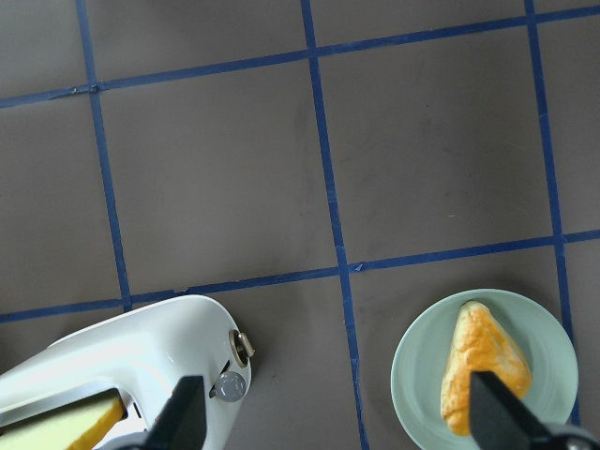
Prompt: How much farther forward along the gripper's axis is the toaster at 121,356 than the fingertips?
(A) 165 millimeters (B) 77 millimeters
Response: (A) 165 millimeters

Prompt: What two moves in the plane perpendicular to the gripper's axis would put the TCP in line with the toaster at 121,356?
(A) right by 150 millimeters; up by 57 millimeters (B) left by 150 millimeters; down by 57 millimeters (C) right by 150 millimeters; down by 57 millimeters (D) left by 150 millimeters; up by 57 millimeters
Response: (B) left by 150 millimeters; down by 57 millimeters

